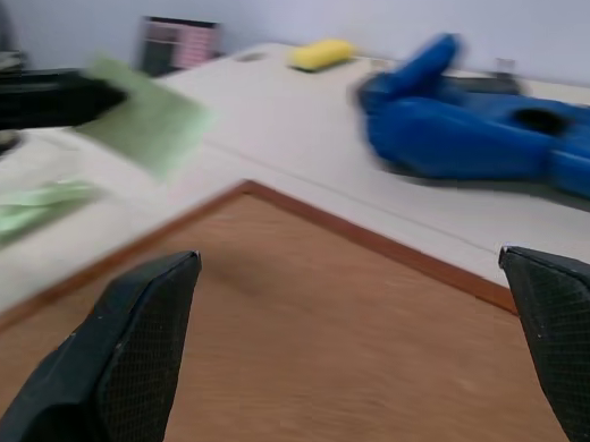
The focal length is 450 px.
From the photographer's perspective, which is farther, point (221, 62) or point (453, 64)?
point (221, 62)

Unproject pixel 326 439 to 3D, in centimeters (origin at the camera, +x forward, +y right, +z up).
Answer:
(22.1, 1.6, -11.0)

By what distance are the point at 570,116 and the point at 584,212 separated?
0.099 m

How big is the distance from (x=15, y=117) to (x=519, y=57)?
24.92 inches

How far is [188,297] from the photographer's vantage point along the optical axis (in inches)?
3.69

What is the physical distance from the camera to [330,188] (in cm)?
44.1

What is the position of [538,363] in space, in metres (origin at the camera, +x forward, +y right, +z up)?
(0.086, 0.049, -0.029)

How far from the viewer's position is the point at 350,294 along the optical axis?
306mm

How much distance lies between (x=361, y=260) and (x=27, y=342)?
0.239 m

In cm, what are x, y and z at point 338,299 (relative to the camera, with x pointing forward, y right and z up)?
(30.1, 3.0, -5.4)

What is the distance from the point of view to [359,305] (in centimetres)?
29.5

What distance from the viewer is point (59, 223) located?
0.443 metres

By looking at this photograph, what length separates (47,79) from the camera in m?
0.244

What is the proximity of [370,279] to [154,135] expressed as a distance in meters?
0.172

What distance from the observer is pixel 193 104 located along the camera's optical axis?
257 mm

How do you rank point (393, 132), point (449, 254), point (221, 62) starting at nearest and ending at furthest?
point (449, 254) < point (393, 132) < point (221, 62)

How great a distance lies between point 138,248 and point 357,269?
7.32 inches

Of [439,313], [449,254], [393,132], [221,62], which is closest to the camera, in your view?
[439,313]

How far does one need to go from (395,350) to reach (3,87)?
26.1cm

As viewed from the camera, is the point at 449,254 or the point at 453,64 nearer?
the point at 449,254

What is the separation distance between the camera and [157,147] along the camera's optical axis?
25.6 centimetres

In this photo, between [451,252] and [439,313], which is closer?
[439,313]

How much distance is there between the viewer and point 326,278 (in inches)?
12.68
